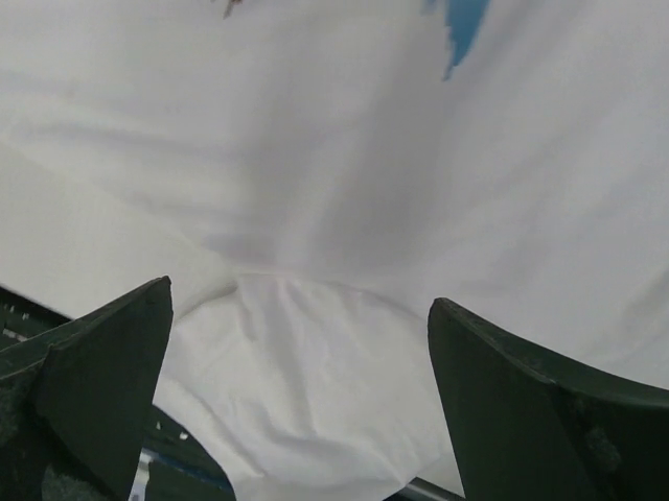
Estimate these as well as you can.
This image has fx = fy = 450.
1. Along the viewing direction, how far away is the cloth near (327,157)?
8.3 in
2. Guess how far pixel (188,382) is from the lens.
10.4 in
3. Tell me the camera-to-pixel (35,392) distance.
2.8 in
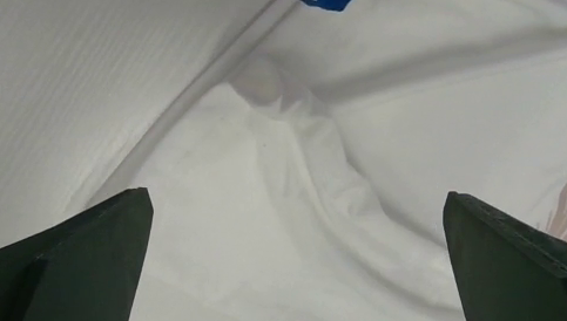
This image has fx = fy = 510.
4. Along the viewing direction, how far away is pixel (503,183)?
11.5 in
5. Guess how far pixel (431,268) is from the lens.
12.1 in
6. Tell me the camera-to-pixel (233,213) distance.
10.2 in
